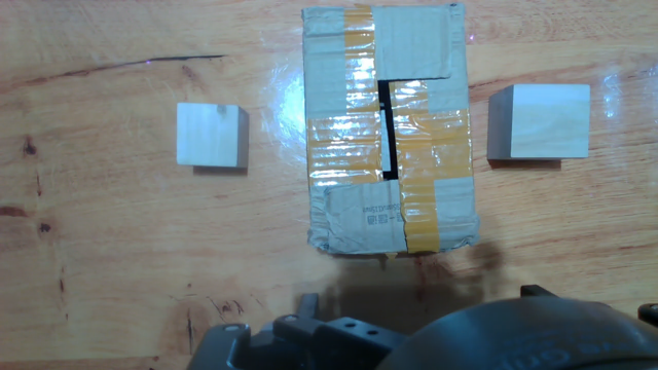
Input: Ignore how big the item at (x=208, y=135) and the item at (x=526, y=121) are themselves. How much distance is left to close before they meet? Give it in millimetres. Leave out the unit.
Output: 210
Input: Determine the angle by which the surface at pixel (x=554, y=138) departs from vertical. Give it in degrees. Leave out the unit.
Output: 86
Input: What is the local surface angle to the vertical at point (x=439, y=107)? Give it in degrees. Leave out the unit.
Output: 89
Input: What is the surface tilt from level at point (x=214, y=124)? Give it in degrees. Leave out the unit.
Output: 2
